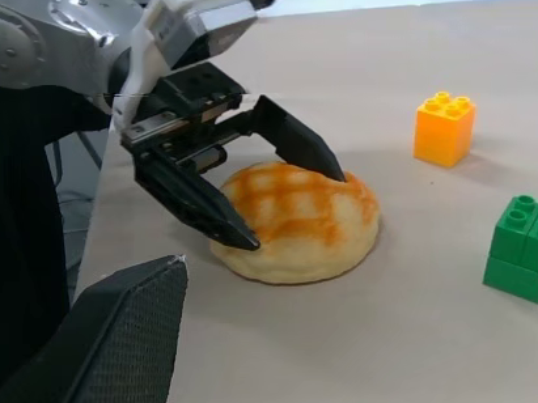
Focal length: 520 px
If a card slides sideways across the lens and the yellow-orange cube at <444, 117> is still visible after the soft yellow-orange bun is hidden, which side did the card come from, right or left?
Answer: left
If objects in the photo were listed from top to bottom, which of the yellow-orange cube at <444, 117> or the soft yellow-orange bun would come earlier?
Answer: the yellow-orange cube
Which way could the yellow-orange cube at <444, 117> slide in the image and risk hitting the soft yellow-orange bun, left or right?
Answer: left
